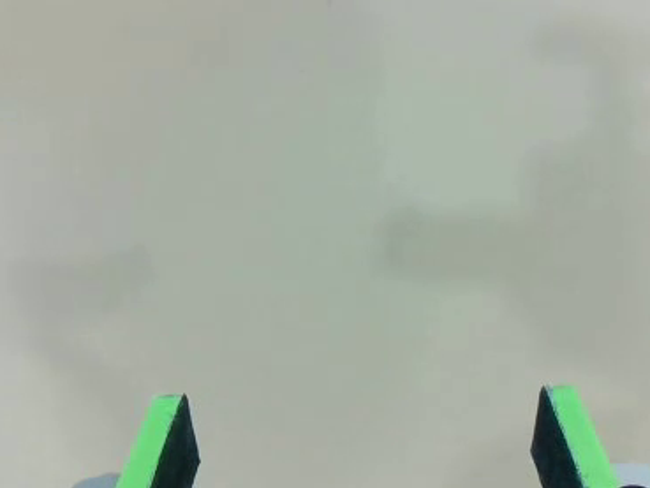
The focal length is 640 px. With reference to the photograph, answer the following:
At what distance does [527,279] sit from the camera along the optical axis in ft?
1.085

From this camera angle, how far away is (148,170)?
1.187 feet

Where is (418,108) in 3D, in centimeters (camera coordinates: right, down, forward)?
(4.8, -7.0, 32.4)

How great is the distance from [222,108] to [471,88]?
5.30 inches

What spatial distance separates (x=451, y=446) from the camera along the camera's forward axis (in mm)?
360

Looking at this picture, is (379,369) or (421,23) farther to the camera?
(379,369)

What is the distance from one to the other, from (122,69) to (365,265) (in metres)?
0.180

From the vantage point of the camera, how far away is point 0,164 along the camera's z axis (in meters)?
0.383

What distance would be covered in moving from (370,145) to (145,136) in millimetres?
131

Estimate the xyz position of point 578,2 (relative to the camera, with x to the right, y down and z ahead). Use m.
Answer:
(0.129, -0.124, 0.294)

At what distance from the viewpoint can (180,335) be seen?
380mm

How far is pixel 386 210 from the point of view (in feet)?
1.110

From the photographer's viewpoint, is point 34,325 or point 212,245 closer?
point 212,245

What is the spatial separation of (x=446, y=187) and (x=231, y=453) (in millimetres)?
214

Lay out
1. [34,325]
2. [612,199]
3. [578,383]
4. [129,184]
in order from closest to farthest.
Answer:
[612,199] → [578,383] → [129,184] → [34,325]

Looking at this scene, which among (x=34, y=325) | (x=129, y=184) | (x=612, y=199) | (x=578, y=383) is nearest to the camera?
(x=612, y=199)

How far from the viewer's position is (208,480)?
400 millimetres

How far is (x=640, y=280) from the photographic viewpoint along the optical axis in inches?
12.52

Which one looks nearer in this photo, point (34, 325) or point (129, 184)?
point (129, 184)

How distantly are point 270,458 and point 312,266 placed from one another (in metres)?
0.130

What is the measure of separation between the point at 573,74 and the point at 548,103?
20 millimetres

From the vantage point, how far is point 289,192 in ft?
1.140

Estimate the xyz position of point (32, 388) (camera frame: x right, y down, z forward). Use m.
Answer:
(-0.208, 0.103, 0.416)
